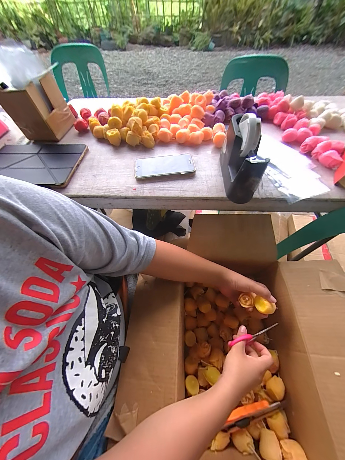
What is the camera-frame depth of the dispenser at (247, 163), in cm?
36.6
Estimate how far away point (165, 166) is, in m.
0.433
